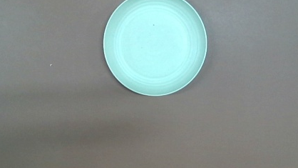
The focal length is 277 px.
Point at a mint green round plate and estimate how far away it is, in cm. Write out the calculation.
Position in the image: (154, 43)
Edges: (103, 43), (207, 43)
Size in the image = 207 - 103 = 104 px
True size ≈ 22.8 cm
Distance from the camera = focal length · true size / size in the image = 277 · 22.8 / 104 = 60.7 cm
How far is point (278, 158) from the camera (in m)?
0.658
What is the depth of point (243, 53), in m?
0.624
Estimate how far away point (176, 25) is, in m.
0.613
